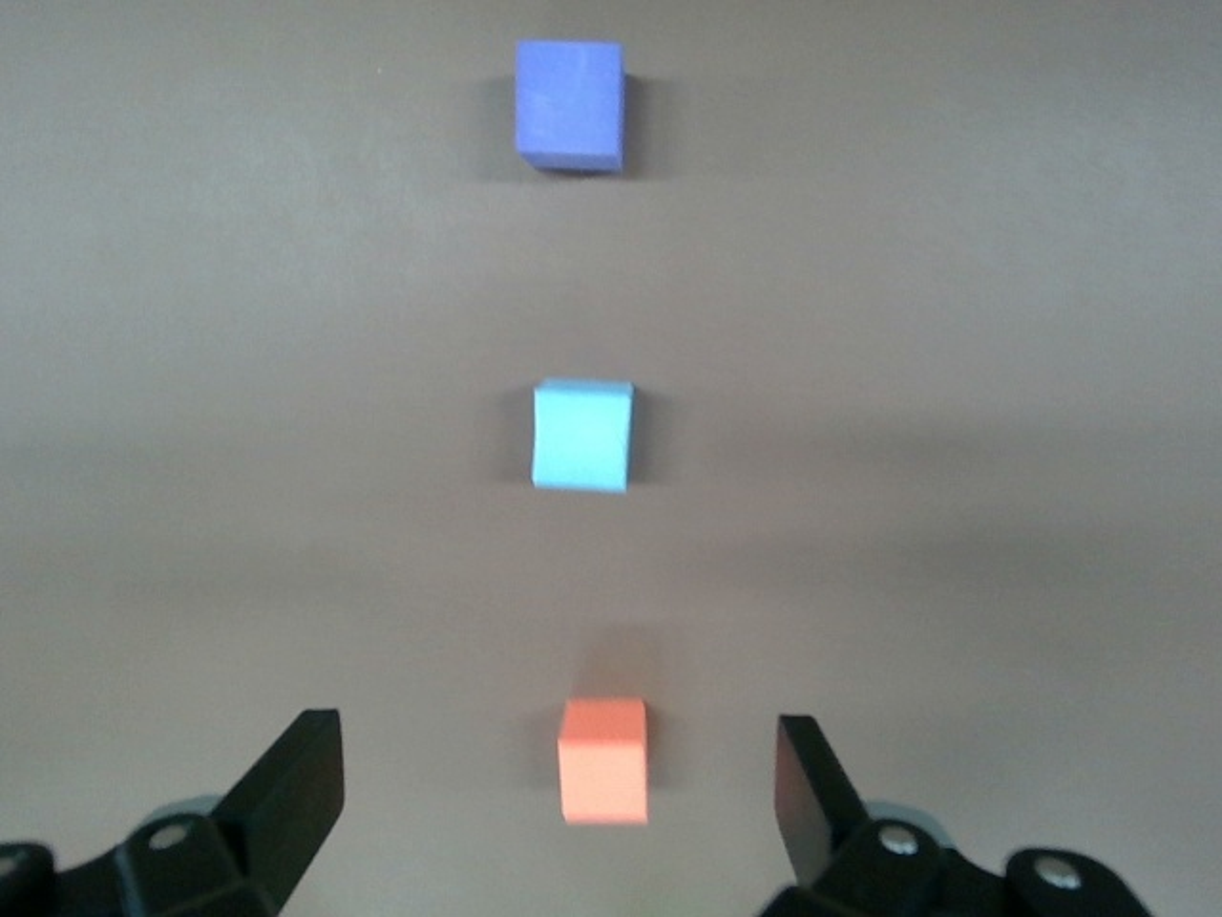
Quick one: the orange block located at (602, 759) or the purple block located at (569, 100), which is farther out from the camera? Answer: orange block
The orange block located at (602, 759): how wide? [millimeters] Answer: 64
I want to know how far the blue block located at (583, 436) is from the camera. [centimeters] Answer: 47.2
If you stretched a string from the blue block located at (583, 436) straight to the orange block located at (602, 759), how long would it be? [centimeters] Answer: 23.5
